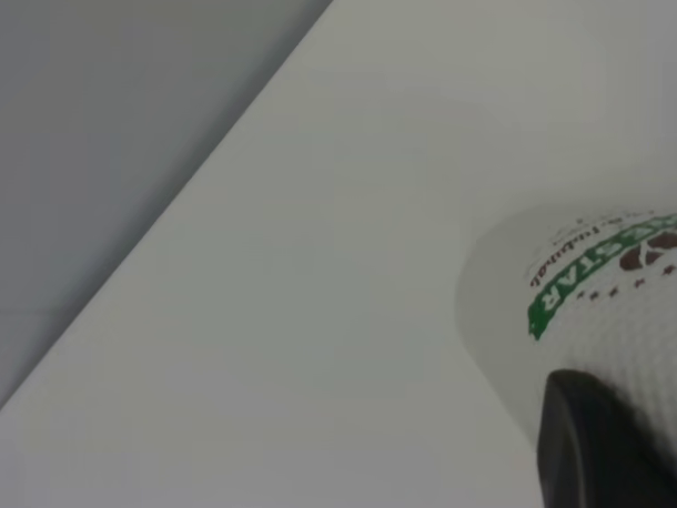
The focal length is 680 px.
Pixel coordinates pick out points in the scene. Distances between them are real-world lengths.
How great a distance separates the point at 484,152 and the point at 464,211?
0.079 ft

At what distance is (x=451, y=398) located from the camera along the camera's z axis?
269mm

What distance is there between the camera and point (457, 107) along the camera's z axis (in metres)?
0.275

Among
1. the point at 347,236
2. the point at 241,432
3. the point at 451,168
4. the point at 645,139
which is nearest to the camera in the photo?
the point at 645,139

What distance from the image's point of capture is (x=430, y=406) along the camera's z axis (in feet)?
0.903

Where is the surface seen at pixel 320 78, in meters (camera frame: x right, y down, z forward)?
(-0.009, -0.084, 0.327)

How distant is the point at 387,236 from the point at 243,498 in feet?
0.513

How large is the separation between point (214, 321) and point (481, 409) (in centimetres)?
16.4

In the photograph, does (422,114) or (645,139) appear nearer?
(645,139)

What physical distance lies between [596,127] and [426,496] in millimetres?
156

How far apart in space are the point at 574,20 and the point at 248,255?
7.46 inches

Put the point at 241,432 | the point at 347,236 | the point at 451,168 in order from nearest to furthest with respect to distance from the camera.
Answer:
the point at 451,168, the point at 347,236, the point at 241,432

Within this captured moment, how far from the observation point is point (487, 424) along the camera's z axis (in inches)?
10.12

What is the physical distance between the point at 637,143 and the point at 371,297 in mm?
124

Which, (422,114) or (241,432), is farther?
(241,432)

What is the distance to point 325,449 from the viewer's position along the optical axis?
31.0 cm

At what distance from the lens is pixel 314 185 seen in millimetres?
325

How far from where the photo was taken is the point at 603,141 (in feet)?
0.770

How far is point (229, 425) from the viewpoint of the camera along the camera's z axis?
35.4 cm

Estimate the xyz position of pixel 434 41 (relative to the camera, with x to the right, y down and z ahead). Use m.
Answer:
(0.040, -0.088, 0.284)

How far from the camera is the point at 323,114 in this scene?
32.5 centimetres

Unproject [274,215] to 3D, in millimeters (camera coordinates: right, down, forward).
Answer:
(-32, -19, 342)
